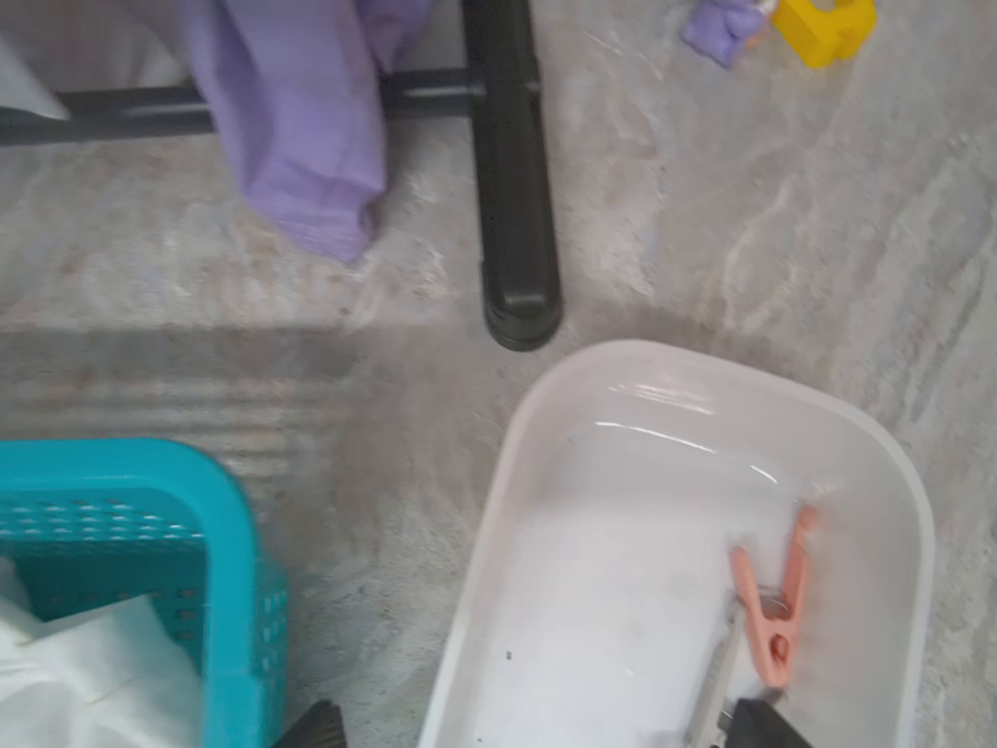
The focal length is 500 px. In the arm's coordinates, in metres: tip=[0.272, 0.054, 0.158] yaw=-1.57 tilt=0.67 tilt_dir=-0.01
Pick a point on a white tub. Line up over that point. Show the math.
White tub: pixel (600, 584)
Where the gripper would land: (533, 619)
Offset right in the image ≈ 0.032 m
Offset up in the image ≈ 0.015 m
Image right, in the arm's axes = (cos(yaw), sin(yaw)) = (cos(-1.57), sin(-1.57)) = (0.001, -1.000)
Image up, in the arm's axes = (-sin(yaw), cos(yaw)) = (1.000, 0.001)
Move = offset right · image right + offset up · image up = 0.032 · (0.001, -1.000) + 0.015 · (1.000, 0.001) = (0.015, -0.032) m
Goal = tip + move = (0.272, 0.054) + (0.015, -0.032) = (0.287, 0.022) m
Distance to move = √(0.015² + (-0.032)²) = 0.035 m
Lined up before moving (within 0.02 m)? 0.035 ≥ 0.02, so no
